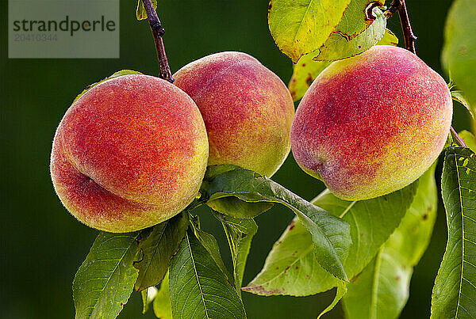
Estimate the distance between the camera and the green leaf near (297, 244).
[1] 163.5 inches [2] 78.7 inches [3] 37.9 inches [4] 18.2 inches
4
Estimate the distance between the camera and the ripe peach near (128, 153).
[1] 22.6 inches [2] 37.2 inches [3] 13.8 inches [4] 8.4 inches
3
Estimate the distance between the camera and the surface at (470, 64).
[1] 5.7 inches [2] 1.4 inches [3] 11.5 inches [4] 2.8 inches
3
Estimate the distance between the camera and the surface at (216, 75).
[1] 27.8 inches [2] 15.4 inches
2
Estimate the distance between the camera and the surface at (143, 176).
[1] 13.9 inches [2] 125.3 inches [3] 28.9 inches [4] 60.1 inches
1
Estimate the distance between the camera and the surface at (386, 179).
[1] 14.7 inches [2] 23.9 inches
1
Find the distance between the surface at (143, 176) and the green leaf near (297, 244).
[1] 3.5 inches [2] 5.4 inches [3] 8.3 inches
2
